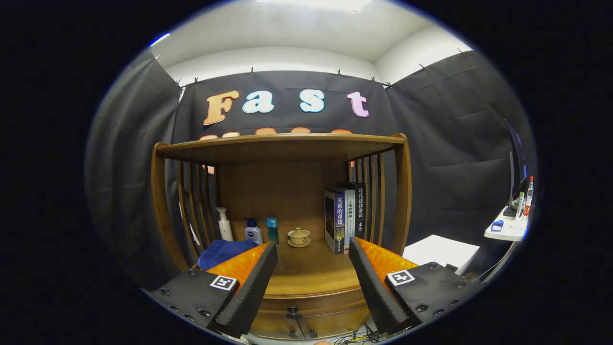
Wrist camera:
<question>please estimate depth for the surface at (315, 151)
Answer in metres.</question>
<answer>0.388m</answer>
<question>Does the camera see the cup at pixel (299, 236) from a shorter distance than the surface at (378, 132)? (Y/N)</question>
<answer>Y</answer>
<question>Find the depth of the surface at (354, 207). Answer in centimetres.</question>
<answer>45.9cm</answer>
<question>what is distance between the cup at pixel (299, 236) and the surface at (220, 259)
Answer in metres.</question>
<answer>0.286m</answer>
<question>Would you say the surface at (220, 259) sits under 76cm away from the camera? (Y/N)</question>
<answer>Y</answer>
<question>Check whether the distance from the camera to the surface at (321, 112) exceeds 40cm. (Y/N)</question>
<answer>Y</answer>
